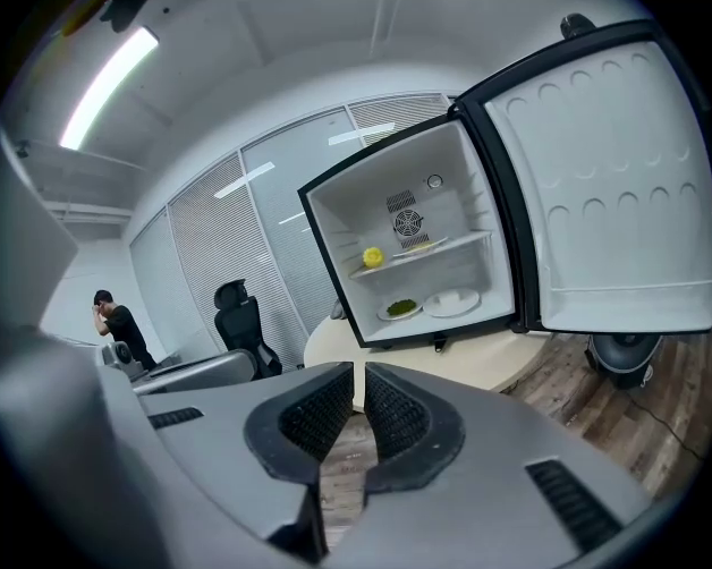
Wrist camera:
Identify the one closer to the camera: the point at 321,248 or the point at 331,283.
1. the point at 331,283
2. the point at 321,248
2. the point at 321,248
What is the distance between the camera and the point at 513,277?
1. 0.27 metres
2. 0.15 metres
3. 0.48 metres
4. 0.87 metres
1. 0.27 metres
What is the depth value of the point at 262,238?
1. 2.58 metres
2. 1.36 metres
2. 1.36 metres
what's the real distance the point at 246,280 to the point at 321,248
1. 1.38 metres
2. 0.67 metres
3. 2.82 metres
1. 1.38 metres
